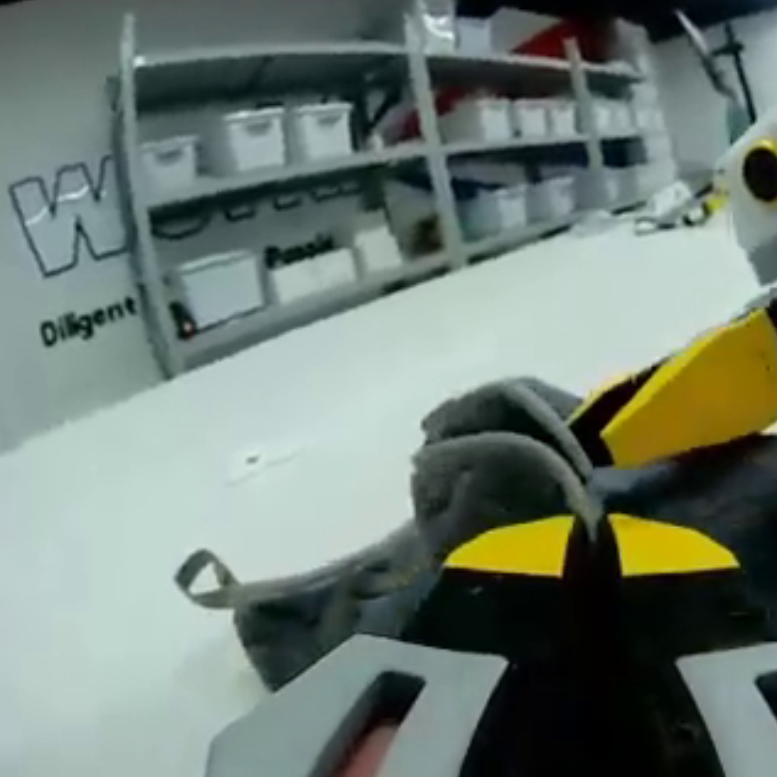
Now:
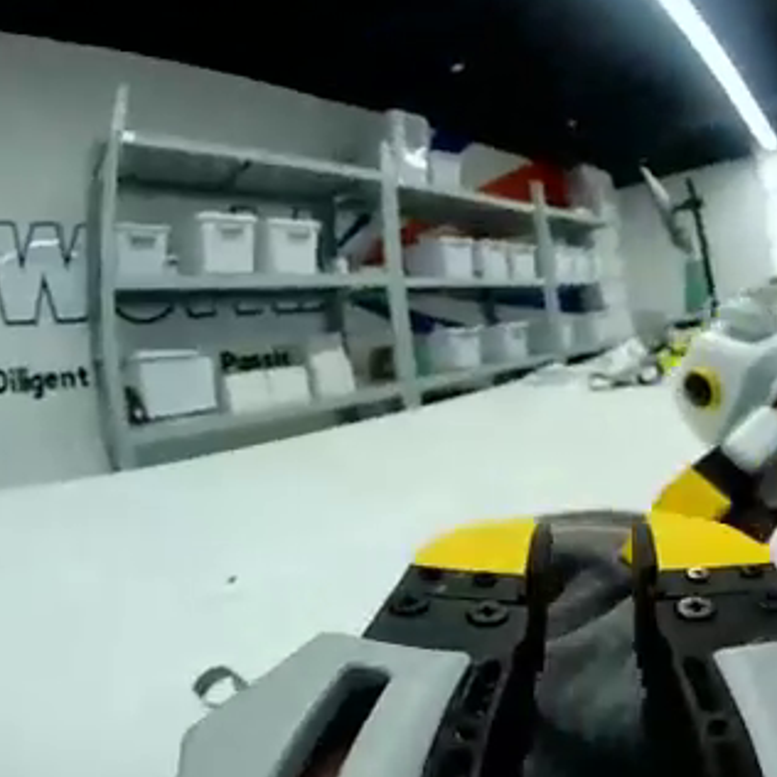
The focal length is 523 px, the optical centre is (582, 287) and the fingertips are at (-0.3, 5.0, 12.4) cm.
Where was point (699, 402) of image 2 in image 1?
[767, 193]
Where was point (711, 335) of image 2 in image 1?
out of view
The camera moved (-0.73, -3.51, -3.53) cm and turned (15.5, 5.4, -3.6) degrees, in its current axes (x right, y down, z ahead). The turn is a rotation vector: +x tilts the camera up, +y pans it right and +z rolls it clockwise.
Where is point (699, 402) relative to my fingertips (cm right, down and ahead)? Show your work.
In image 1: (767, 193)
Lens distortion: too large to triangulate
Depth by eye ≈ 30.2 cm
Right of the camera ≈ 7.0 cm
Down from the camera ≈ 6.9 cm
Offset = (right, down, depth) − fingertips = (7.0, 6.9, 30.2) − (-0.3, 5.0, 12.4) = (7.3, 1.9, 17.8) cm
Between the fingers? no
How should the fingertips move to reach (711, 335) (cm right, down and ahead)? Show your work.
In image 1: out of view, so can't triangulate
Depth by eye ≈ 30.3 cm
Right of the camera ≈ 7.7 cm
Down from the camera ≈ 2.9 cm
Offset = (right, down, depth) − fingertips = (7.7, 2.9, 30.3) − (-0.3, 5.0, 12.4) = (8.0, -2.1, 17.9) cm
Between the fingers? no
